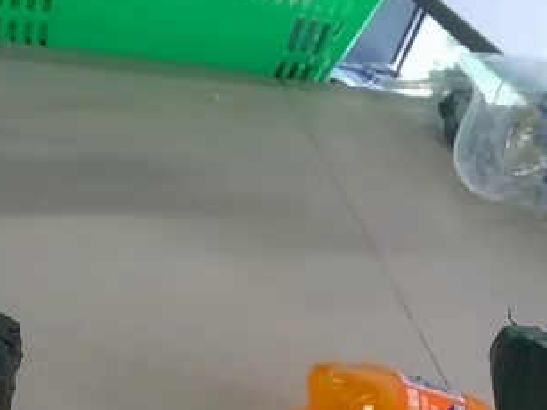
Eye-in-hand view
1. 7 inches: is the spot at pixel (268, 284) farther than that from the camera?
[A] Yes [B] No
[A]
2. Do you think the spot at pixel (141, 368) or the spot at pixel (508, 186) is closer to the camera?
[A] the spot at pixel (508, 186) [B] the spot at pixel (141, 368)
[B]
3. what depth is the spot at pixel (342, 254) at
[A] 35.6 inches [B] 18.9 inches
[B]
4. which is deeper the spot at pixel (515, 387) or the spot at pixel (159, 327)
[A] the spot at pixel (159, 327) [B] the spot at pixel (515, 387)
[A]
